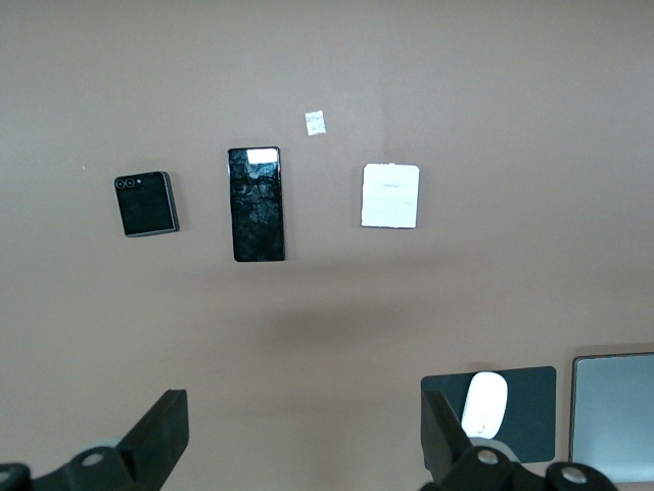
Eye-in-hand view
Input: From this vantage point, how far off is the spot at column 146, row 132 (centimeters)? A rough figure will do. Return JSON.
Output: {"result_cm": 54}
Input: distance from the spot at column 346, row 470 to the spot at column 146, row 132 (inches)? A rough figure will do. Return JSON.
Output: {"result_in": 23}
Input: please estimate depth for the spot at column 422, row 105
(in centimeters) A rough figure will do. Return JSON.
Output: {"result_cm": 53}
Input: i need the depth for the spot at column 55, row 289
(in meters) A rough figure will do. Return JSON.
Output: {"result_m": 0.58}
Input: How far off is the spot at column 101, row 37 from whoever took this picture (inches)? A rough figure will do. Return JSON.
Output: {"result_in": 20}
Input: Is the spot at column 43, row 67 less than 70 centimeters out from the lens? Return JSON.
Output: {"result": true}
